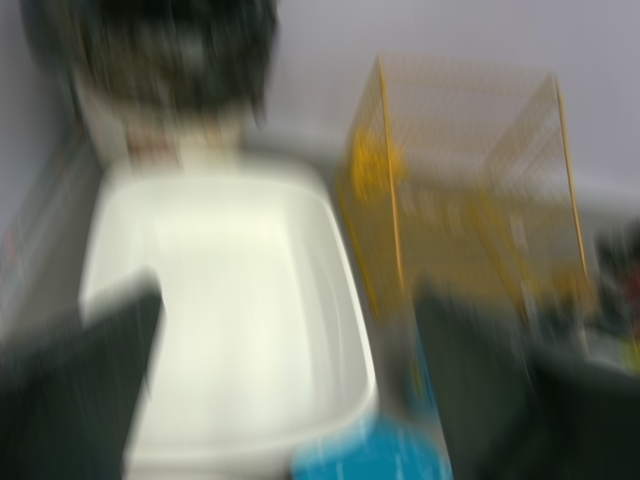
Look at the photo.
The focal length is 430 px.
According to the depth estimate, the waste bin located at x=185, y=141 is 21 in from the camera.
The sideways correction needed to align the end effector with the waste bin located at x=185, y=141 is 6 in left.
